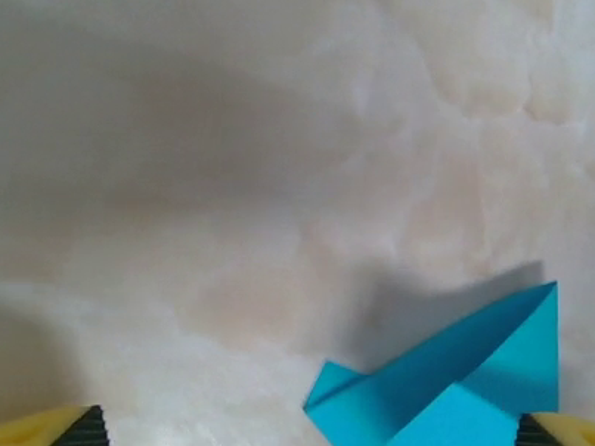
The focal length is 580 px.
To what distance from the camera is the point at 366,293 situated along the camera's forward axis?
0.133m

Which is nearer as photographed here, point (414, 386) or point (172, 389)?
point (172, 389)

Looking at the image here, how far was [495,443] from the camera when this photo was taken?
5.49 inches

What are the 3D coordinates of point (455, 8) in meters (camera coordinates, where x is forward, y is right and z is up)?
(0.132, 0.036, 0.049)

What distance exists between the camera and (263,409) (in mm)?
124

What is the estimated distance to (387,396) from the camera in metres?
0.131

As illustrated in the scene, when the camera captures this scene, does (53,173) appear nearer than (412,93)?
Yes

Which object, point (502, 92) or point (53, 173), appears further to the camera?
point (502, 92)

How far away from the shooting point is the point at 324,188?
4.78 inches

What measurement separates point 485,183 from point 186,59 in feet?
0.277

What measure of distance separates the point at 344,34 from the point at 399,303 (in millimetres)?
64

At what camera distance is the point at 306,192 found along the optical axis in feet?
0.391

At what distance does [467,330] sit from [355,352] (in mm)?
34

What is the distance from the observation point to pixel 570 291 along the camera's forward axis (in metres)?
0.180

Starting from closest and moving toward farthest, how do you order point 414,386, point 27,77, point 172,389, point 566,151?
point 27,77 → point 172,389 → point 414,386 → point 566,151

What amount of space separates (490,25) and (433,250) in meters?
0.056

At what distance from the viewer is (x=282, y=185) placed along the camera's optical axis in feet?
0.380

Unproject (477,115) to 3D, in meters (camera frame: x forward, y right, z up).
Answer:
(0.142, 0.044, 0.026)

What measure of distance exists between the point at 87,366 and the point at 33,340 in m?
0.011

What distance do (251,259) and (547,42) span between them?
99 millimetres

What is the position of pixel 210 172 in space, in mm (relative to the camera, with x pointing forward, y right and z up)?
(107, -16, 9)

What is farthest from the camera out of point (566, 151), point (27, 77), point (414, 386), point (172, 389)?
point (566, 151)

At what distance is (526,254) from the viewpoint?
0.538 ft
